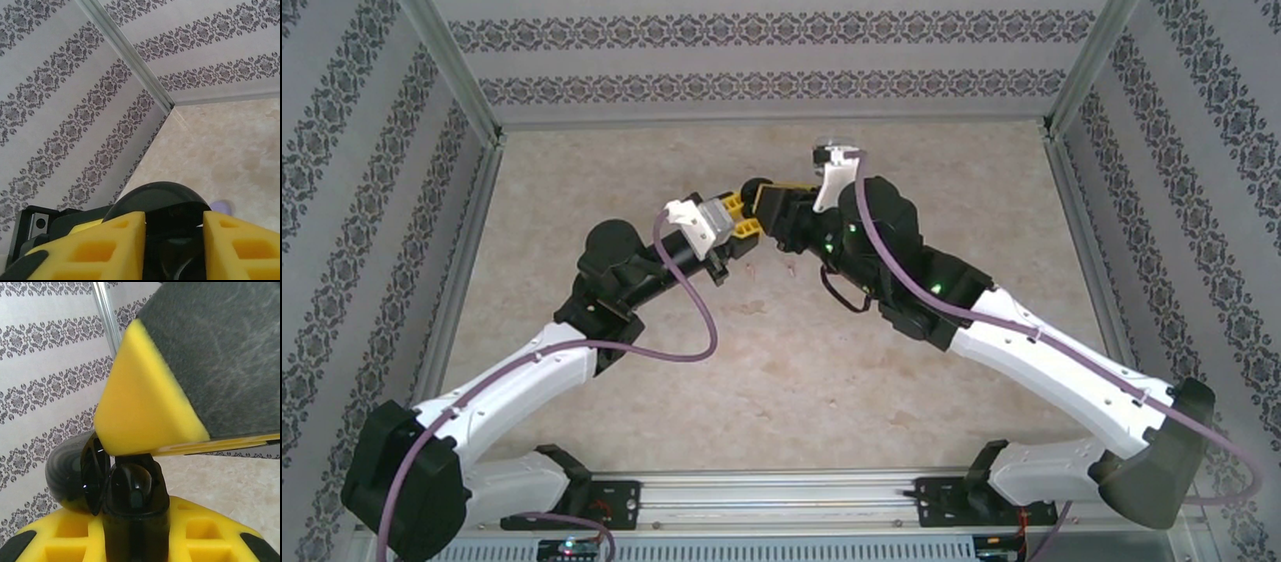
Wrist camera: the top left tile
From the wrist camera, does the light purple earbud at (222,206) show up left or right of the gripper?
right
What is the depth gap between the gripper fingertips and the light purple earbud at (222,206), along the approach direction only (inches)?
about 12 inches
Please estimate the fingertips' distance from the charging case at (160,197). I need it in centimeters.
about 1 centimeter
